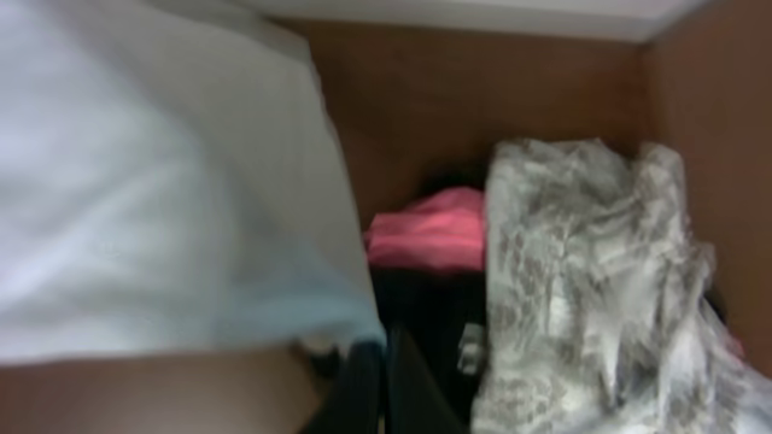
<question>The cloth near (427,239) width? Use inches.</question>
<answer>Around 4.3in.</answer>
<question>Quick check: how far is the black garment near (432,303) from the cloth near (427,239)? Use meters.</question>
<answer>Around 0.061m.</answer>
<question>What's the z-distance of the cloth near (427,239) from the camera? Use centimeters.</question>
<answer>Around 37.1cm.</answer>
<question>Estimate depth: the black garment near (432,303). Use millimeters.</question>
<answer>Around 342mm.</answer>
